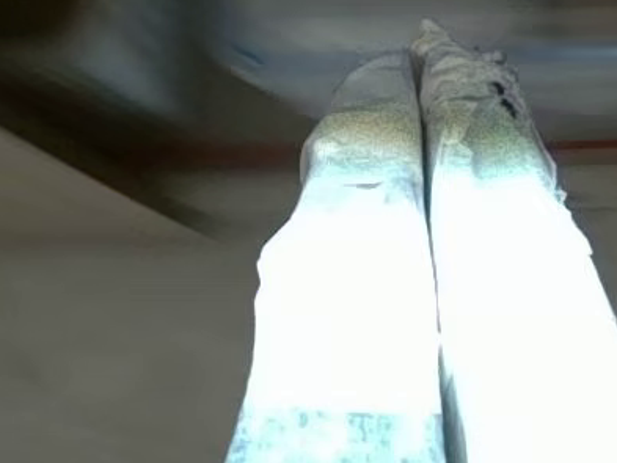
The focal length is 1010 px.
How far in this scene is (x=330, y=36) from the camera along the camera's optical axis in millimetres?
504

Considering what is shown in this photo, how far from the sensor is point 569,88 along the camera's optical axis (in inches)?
19.72

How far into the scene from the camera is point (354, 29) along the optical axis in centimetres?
50.5

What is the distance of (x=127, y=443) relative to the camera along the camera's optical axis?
0.797m

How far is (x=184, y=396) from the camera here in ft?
2.606

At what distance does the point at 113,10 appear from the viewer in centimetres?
55.3

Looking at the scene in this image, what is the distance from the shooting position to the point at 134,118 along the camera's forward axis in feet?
2.075

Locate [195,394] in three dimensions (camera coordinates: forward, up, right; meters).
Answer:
(0.792, -0.123, -0.085)

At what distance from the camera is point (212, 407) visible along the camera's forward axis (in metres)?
0.791

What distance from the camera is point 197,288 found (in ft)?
2.655
